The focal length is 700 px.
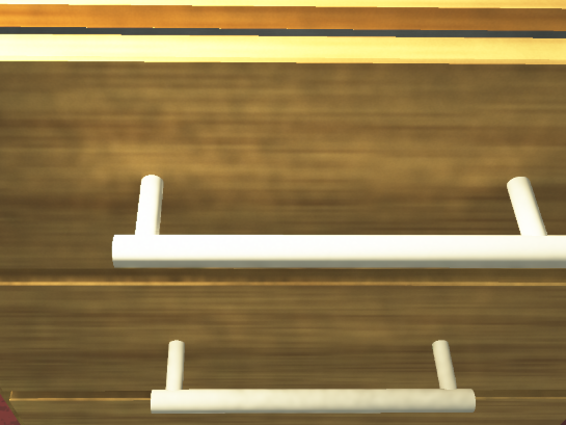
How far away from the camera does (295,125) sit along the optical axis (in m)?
0.229

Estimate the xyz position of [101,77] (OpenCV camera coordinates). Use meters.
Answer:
(-0.055, -0.041, 0.209)

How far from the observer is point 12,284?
298 millimetres

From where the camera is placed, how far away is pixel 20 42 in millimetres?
207

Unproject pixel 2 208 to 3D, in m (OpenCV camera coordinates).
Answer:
(-0.105, -0.002, 0.256)

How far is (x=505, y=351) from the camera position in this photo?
362mm

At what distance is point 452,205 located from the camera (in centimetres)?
26.5

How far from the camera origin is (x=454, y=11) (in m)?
0.211

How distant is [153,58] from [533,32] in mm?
271

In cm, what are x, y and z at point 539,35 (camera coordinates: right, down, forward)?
(14.4, -9.9, 40.0)

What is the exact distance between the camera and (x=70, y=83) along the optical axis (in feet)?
0.692

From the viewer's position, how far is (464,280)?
310 mm

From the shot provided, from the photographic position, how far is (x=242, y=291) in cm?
30.8
